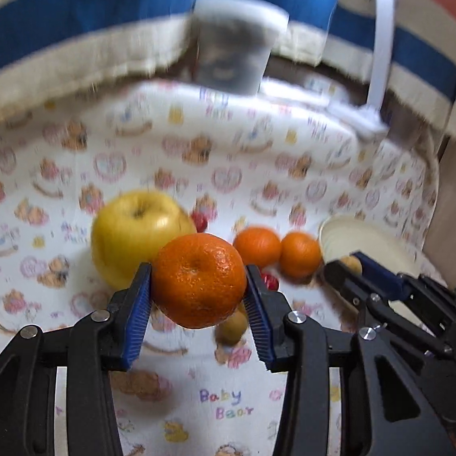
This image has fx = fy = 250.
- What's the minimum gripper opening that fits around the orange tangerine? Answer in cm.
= 4.1
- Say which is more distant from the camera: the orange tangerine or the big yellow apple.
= big yellow apple
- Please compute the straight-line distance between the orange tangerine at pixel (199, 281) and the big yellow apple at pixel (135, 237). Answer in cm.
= 7.9
